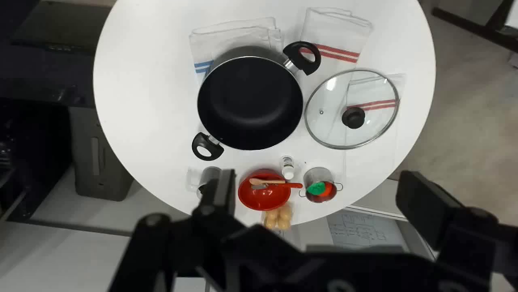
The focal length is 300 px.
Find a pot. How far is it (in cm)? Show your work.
Position in the image: (251, 92)
Opposite edges: (251, 46), (260, 148)
Span in the image = sqrt((260 - 251)^2 + (148 - 46)^2) = 102 px
Physical span: about 26.2 cm
Distance = focal length * physical span / span in the image = 300 * 26.2 / 102 = 77.1 cm
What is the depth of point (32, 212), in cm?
138.4
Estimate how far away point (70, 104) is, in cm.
108.5
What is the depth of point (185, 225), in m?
0.113
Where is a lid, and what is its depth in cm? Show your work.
Position in the image: (353, 102)
Opposite edges: (308, 130), (395, 86)
Span in the image = sqrt((395 - 308)^2 + (130 - 86)^2) = 97 px
Physical span: about 25.1 cm
Distance = focal length * physical span / span in the image = 300 * 25.1 / 97 = 77.6 cm
